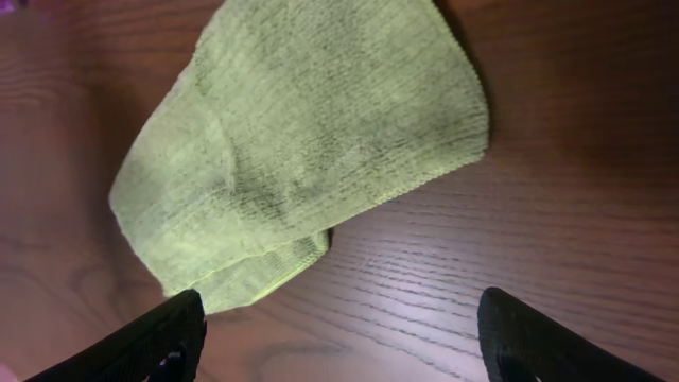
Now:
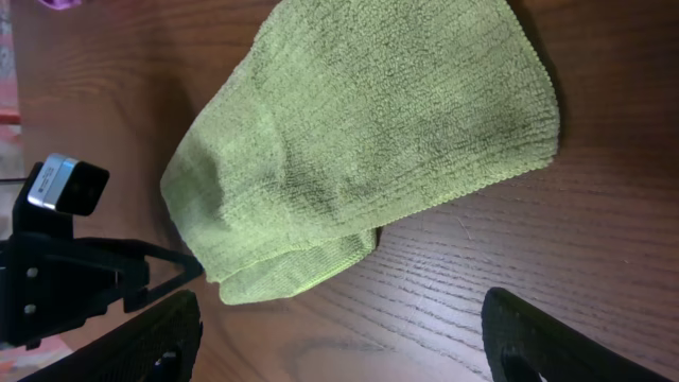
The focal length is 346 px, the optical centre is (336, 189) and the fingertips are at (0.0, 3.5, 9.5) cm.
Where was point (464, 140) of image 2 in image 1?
[402, 138]
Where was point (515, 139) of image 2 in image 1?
[448, 135]
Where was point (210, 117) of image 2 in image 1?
[157, 126]
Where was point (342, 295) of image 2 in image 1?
[298, 299]
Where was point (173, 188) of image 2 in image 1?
[123, 201]
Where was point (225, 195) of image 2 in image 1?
[176, 205]
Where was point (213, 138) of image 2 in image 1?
[162, 147]
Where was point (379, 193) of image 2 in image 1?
[325, 195]
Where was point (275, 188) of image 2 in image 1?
[225, 195]
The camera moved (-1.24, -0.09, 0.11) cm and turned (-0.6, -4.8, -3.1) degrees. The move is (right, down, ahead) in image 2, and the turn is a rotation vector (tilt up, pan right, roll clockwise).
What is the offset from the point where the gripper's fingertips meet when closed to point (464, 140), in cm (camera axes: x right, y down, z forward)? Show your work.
In image 1: (402, 138)
Lens distortion: small
With the camera's turn undone = (402, 138) rotated by (0.6, 4.8, 3.1) degrees = (436, 138)
Parallax in x = 436 - 464 = -28 px
Pixels from centre = 436 - 336 = 100 px
Depth = (focal length × move right - pixels from centre × move ahead) / parallax = (346 × (-1.24) - 100 × 0.11) / (-28) = (-429.04 - 11) / (-28) = -440.04 / (-28) = 15.7 cm
Right of the camera = (x - centre x) × depth / focal length = (464 - 336) × 15.7 / 346 = 5.8 cm
Down from the camera = (y - centre y) × depth / focal length = (140 - 189) × 15.7 / 346 = -2.2 cm
From the fingertips = (right, down, depth) - fingertips = (5.8, -2.2, 15.7) - (0.0, 3.5, 9.5) = (5.8, -5.7, 6.2) cm
Between the fingers? no
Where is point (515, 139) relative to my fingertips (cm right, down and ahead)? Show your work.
In image 1: (448, 135)
Lens distortion: small
With the camera's turn undone = (448, 135) rotated by (0.6, 4.8, 3.1) degrees = (484, 137)
Parallax in x = 484 - 515 = -31 px
Pixels from centre = 484 - 336 = 148 px
Depth = (focal length × move right - pixels from centre × move ahead) / parallax = (346 × (-1.24) - 148 × 0.11) / (-31) = (-429.04 - 16.28) / (-31) = -445.32 / (-31) = 14.4 cm
Right of the camera = (x - centre x) × depth / focal length = (515 - 336) × 14.4 / 346 = 7.4 cm
Down from the camera = (y - centre y) × depth / focal length = (139 - 189) × 14.4 / 346 = -2.1 cm
From the fingertips = (right, down, depth) - fingertips = (7.4, -2.1, 14.4) - (0.0, 3.5, 9.5) = (7.4, -5.6, 4.9) cm
Between the fingers? no
